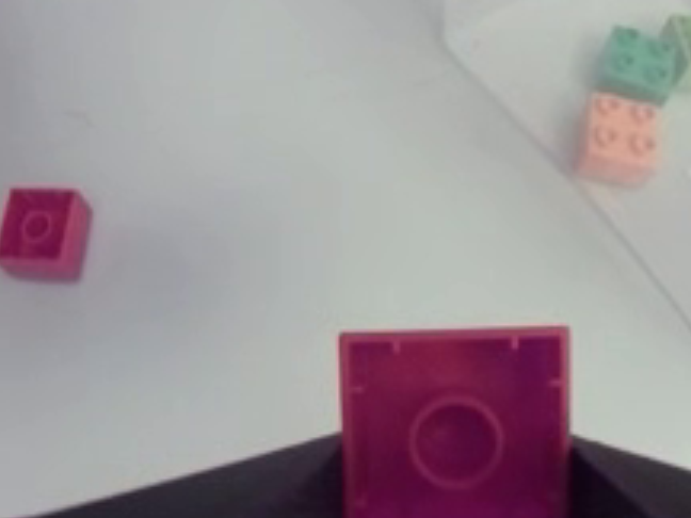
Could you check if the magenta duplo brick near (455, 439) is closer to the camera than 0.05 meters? nope
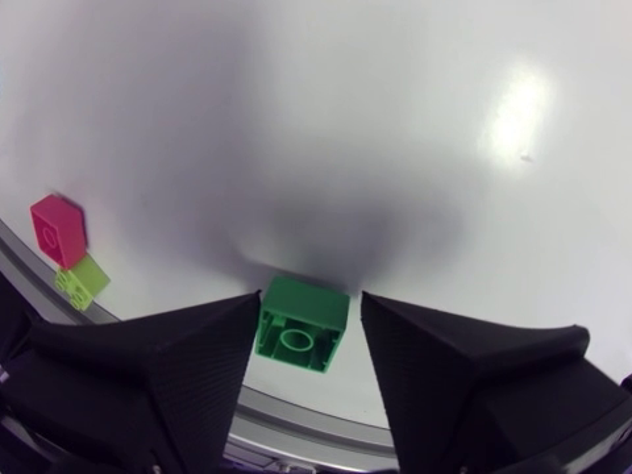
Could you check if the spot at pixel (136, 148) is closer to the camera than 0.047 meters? nope
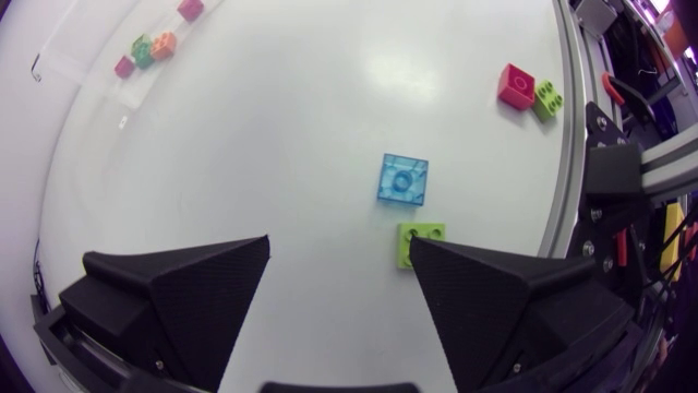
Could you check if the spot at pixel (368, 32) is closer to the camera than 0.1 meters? nope
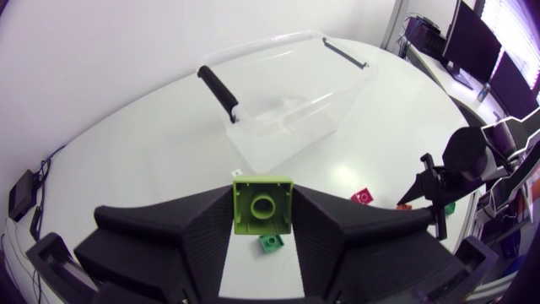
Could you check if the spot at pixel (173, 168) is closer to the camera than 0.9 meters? yep
